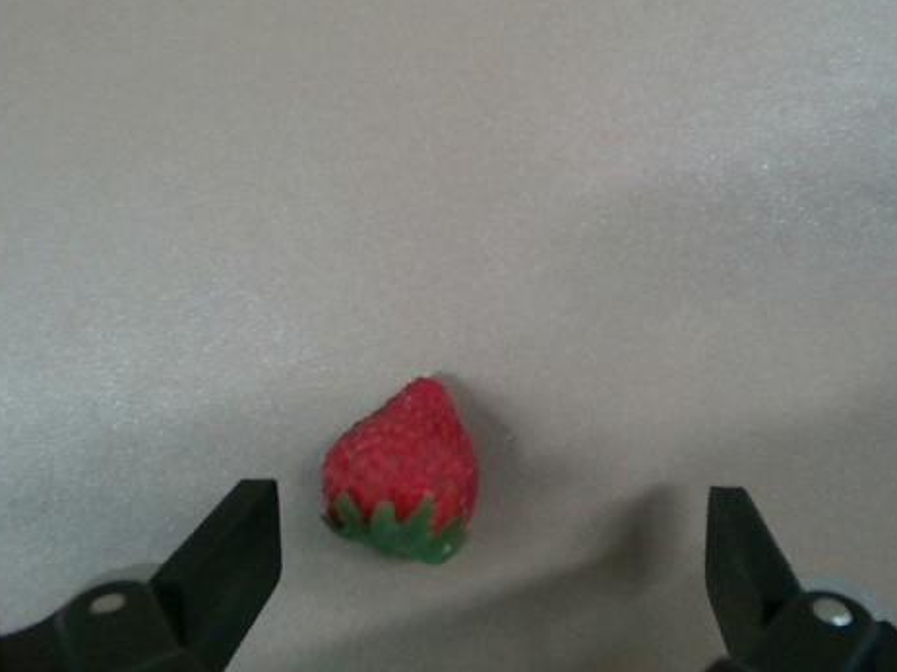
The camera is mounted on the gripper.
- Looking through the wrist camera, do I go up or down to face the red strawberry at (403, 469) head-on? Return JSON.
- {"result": "up"}
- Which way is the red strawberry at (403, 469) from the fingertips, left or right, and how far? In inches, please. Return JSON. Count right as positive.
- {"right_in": -0.6}
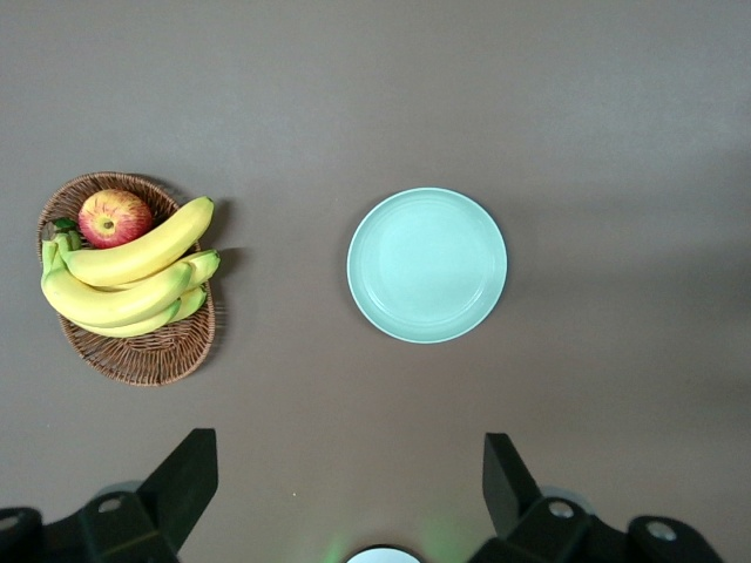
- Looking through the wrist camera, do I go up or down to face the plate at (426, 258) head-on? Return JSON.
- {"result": "up"}
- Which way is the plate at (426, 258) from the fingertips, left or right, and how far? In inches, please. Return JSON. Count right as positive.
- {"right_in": 2.8}
